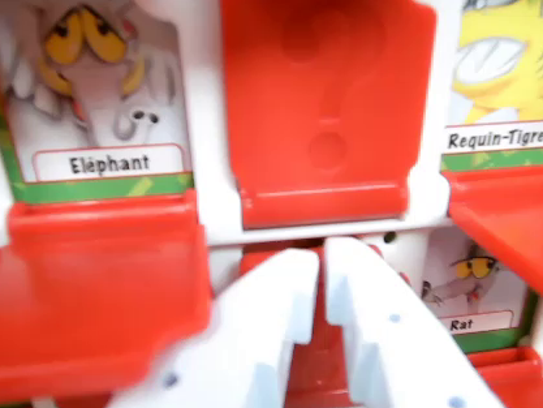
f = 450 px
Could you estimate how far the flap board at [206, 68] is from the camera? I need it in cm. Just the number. 6.1
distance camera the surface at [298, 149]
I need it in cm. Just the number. 6.5
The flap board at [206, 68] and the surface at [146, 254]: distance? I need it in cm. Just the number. 2.6
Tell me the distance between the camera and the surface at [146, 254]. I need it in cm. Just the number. 5.7
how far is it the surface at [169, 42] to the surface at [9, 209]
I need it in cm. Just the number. 3.3
